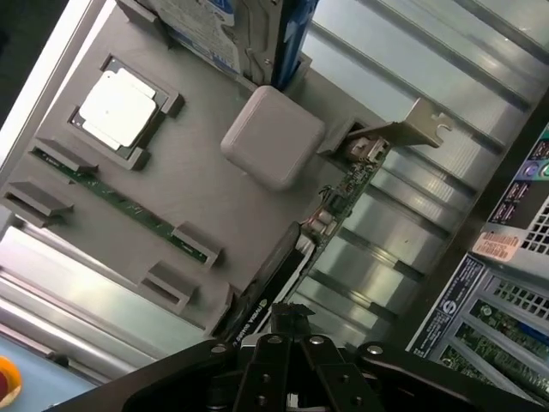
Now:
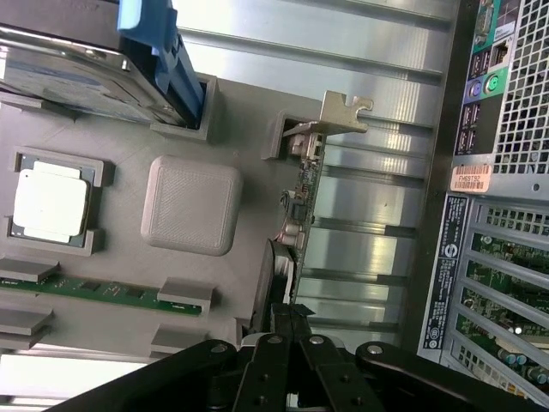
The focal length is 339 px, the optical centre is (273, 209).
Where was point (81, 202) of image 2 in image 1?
[144, 119]
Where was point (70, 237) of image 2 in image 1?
[120, 146]
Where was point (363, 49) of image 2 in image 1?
[443, 95]
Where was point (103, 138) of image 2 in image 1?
[186, 74]
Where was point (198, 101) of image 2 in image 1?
[288, 73]
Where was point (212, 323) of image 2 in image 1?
[208, 277]
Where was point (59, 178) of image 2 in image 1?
[135, 91]
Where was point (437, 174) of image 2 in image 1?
[465, 232]
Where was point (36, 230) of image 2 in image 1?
[94, 127]
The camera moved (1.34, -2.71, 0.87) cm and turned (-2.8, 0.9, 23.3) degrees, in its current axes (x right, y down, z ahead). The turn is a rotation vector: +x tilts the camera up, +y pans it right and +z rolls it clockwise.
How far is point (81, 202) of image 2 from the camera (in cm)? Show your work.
In image 1: (144, 119)
Lens distortion: small
Without the rotation = (144, 119) rotated by (2.8, -0.9, -23.3) degrees = (108, 162)
Shift in y = 162 − 202 = -40 px
Pixels from centre = 162 − 209 = -47 px
Depth = (focal length × move down − pixels from centre × move ahead) ÷ shift = (339 × (-2.71) − (-47) × 0.87) ÷ (-40) = (-918.69 − (-40.89)) ÷ (-40) = -877.8 ÷ (-40) = 21.9 cm
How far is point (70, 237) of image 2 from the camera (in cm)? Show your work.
In image 1: (120, 146)
Lens distortion: small
Without the rotation = (120, 146) rotated by (2.8, -0.9, -23.3) degrees = (97, 197)
Shift in y = 197 − 237 = -40 px
Pixels from centre = 197 − 209 = -12 px
Depth = (focal length × move down − pixels from centre × move ahead) ÷ shift = (339 × (-2.71) − (-12) × 0.87) ÷ (-40) = (-918.69 − (-10.44)) ÷ (-40) = -908.25 ÷ (-40) = 22.7 cm
